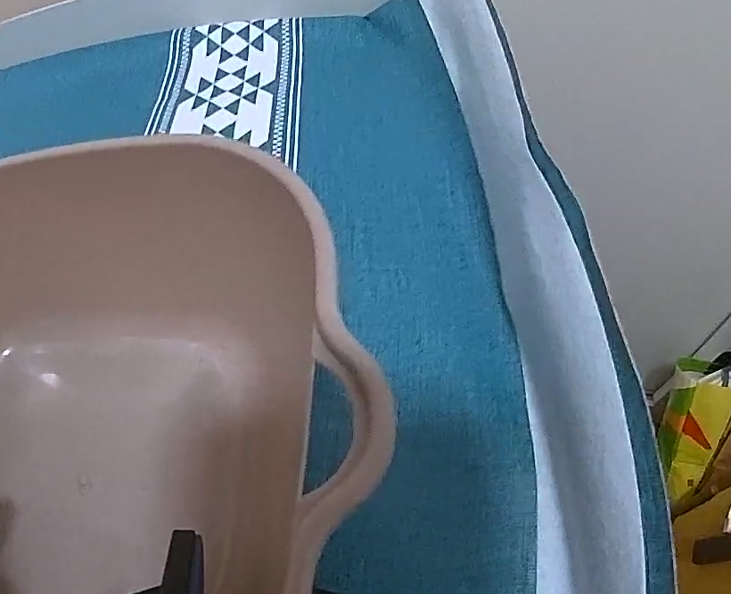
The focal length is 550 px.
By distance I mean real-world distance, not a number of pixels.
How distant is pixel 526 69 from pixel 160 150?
44.4cm

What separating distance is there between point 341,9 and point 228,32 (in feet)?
0.204

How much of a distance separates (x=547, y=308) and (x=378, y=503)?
0.233ft

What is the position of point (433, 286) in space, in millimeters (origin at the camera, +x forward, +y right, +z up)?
(179, 22, 4)

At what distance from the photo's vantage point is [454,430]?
0.501ft

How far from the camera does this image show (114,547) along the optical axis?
0.130 m

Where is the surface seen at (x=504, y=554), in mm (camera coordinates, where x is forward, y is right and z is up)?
(134, 40, -65)

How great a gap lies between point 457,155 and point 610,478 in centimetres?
13.6

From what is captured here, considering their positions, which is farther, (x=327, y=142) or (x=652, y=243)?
(x=652, y=243)

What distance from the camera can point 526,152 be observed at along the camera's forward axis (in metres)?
0.154

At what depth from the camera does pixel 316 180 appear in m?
0.205

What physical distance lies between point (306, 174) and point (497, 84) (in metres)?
0.080

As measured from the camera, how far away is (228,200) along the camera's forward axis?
0.134m

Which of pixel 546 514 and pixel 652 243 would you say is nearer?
pixel 546 514

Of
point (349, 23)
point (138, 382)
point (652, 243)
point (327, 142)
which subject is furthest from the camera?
point (652, 243)

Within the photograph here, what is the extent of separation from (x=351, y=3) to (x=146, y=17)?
11.4cm

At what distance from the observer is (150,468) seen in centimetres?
14.3

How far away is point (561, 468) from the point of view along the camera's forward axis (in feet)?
0.455

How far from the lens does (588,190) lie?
60.1 cm

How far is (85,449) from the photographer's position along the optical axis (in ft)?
0.475

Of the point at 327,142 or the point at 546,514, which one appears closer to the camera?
the point at 546,514

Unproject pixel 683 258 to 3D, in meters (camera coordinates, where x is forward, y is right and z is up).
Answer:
(0.666, 0.439, 0.073)

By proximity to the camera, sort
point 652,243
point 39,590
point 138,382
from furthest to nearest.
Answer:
point 652,243 > point 138,382 > point 39,590
